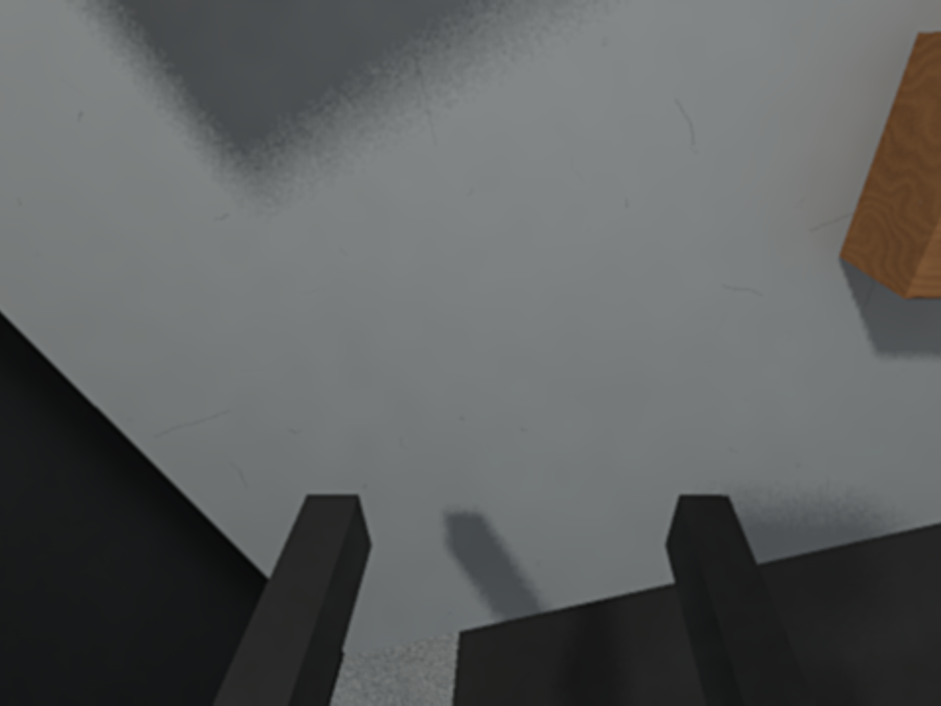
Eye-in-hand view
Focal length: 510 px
<question>Give the depth of the spot at (936,530) relative to the camera. Use millimetres. Roughly is fine.</question>
<answer>331 millimeters</answer>
<question>How far left or right should I steer the arm to line up with the spot at (544,461), in millimetres? Roughly is fine.</question>
<answer>right: 8 millimeters</answer>
<question>What lateral offset do the fingertips have to make up to be aligned with the spot at (122,342), in millimetres? Roughly is fine.</question>
<answer>left: 116 millimeters</answer>
<question>Compute the depth of the spot at (122,342) in camera coordinates. Use millimetres. Roughly is fine.</question>
<answer>148 millimeters</answer>
